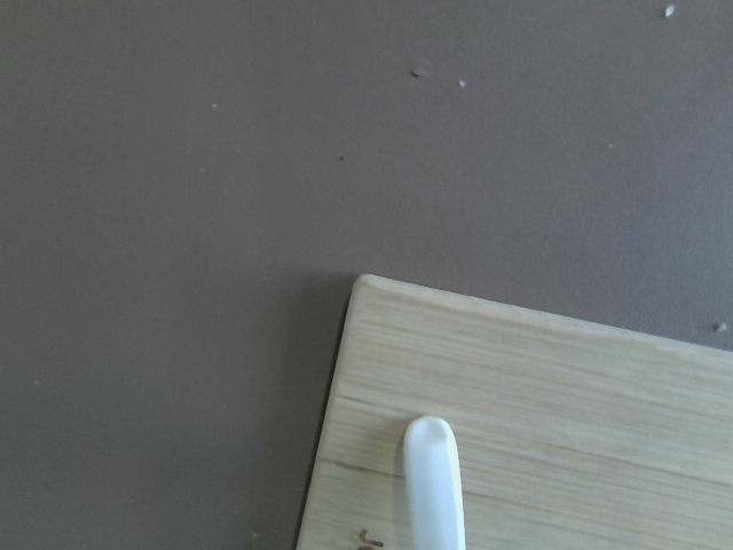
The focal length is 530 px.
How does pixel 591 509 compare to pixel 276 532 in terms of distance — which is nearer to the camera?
pixel 591 509

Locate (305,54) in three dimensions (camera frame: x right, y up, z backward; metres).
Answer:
(-0.022, 0.077, -0.187)

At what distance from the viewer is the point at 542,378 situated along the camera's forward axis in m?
0.17

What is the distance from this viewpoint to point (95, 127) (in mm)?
194

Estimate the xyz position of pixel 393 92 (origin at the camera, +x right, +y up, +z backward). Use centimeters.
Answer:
(0.9, 6.4, -18.7)

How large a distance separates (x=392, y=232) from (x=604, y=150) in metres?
0.08

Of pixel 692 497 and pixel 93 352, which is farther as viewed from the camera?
pixel 93 352

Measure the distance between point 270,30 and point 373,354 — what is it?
0.12 m

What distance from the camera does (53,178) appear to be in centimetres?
19.6

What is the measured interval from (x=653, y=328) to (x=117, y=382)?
0.20m

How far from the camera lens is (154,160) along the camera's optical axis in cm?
19.4

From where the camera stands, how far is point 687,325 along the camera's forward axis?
187 mm

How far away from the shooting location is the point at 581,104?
0.601 ft

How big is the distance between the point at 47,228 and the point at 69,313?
3.3cm

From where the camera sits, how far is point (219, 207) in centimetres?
19.4

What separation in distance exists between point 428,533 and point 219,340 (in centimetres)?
9.9

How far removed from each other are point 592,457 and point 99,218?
0.19 metres

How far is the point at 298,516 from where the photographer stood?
0.658 ft

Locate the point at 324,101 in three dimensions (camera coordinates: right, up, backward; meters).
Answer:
(-0.015, 0.061, -0.188)

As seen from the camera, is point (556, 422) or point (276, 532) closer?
point (556, 422)

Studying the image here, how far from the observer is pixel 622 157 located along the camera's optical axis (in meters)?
0.18
